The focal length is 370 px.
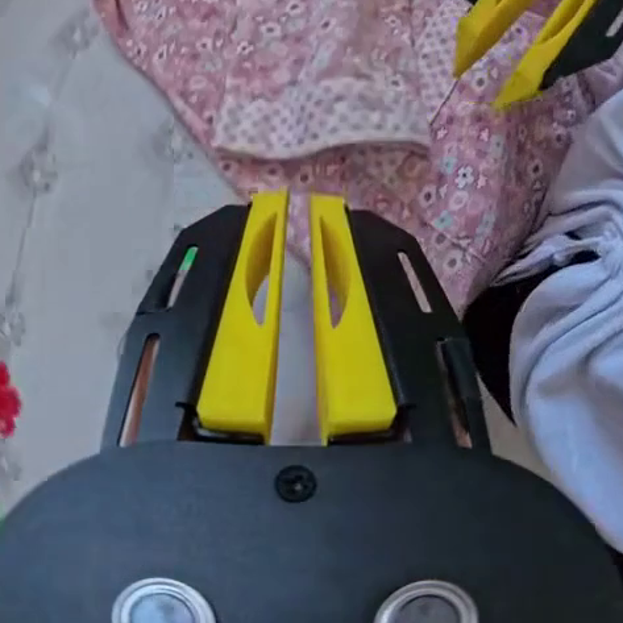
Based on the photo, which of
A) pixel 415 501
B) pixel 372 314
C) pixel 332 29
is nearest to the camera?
pixel 415 501

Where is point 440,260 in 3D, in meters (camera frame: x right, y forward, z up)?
(0.080, 0.223, 0.029)

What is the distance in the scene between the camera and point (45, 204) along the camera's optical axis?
230 mm

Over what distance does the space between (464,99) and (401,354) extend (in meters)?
0.204

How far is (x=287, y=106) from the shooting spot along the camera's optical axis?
0.207m

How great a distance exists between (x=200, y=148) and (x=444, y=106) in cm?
16.6

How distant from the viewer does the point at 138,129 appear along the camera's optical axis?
0.222m

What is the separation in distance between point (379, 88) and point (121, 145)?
18.4 cm

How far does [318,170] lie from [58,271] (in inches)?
7.93

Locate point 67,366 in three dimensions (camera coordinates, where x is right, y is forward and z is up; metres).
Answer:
(-0.177, 0.245, -0.052)

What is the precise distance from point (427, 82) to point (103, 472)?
10.13 inches

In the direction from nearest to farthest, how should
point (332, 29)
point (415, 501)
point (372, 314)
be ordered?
point (415, 501) → point (372, 314) → point (332, 29)

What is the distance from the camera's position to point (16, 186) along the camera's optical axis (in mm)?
228

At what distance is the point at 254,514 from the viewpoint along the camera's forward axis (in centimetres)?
5.4

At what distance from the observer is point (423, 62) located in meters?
0.205

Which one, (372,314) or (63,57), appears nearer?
(372,314)

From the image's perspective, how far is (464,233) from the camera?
0.215 meters

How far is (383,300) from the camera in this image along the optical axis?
8.7cm

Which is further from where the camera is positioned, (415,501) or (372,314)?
(372,314)

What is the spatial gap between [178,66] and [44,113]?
0.415ft

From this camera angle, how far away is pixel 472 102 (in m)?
0.199

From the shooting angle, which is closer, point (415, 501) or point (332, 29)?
point (415, 501)

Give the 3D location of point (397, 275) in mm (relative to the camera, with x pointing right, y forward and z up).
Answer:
(21, 92, 8)
